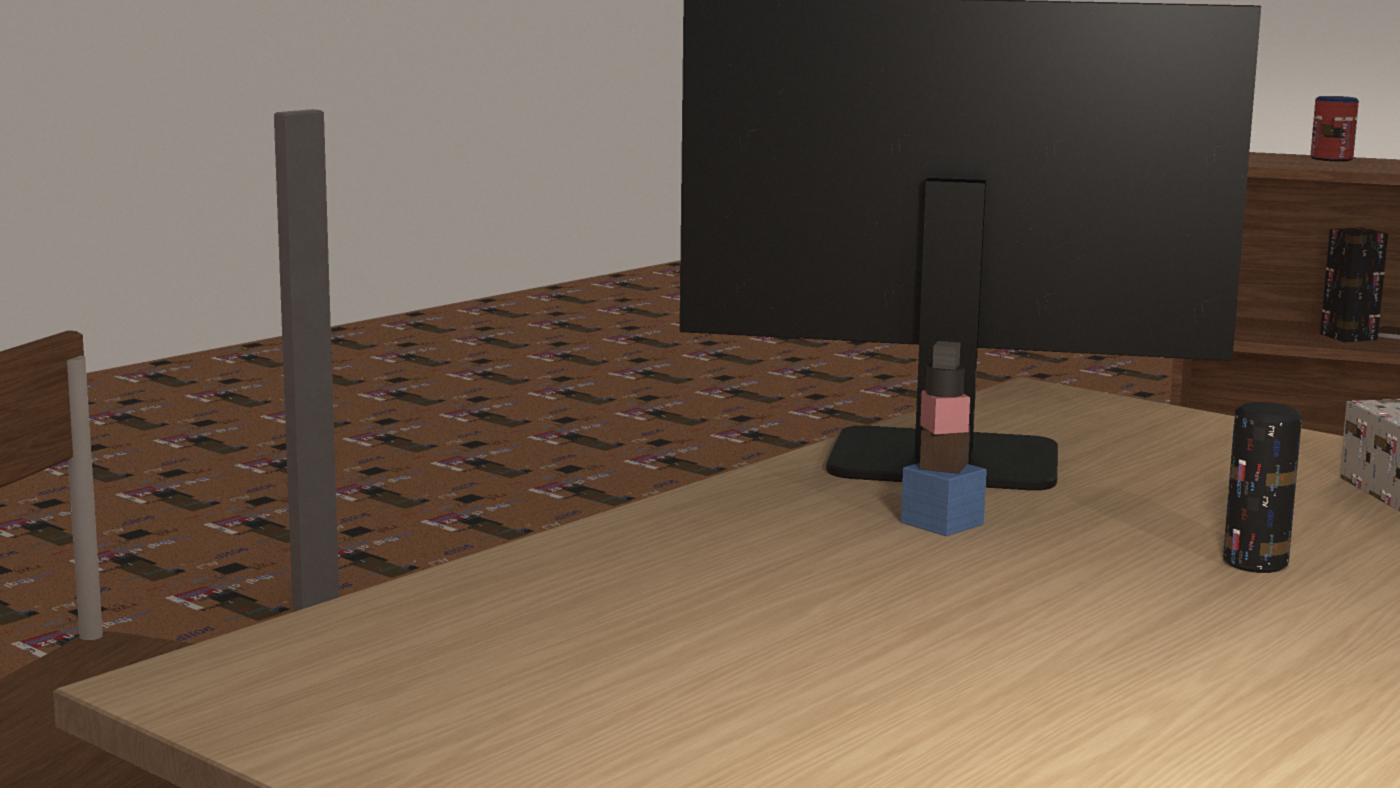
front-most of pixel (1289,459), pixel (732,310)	pixel (1289,459)
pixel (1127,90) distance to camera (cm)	181
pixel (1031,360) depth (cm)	616
